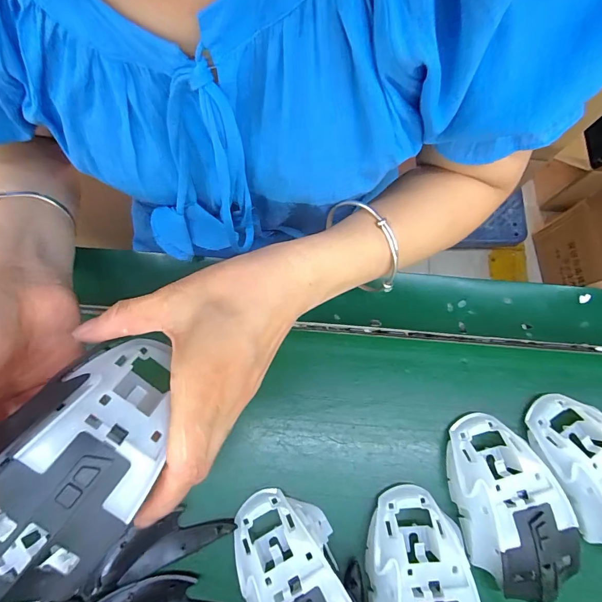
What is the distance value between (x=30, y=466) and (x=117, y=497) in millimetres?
36

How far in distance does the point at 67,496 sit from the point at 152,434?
0.038m

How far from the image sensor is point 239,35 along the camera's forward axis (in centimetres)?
15.9

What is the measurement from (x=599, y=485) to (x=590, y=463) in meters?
0.013

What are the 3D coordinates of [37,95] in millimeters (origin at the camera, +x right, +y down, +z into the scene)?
(-138, -107, 187)

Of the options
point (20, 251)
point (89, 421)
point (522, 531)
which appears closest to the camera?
point (89, 421)

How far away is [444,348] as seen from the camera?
31.2 cm

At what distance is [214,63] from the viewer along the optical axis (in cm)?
16.6

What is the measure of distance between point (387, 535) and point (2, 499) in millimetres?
220

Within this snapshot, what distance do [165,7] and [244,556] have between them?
12.10 inches

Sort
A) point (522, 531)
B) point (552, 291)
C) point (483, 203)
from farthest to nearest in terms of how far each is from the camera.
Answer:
point (552, 291), point (483, 203), point (522, 531)

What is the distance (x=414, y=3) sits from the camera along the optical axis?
0.482ft

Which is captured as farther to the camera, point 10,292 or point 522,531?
point 522,531

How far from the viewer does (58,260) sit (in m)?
0.227

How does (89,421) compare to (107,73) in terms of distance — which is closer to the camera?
(89,421)

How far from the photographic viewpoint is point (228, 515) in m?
0.260

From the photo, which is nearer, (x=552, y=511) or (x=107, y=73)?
(x=107, y=73)

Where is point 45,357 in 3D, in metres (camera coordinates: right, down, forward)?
(-0.141, 0.031, 0.198)

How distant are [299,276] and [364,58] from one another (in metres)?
0.107

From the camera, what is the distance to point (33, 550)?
14.0 cm

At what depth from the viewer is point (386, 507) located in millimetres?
261

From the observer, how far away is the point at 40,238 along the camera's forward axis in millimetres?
224

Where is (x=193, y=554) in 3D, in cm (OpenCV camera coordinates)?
(-7.4, 17.3, 25.1)
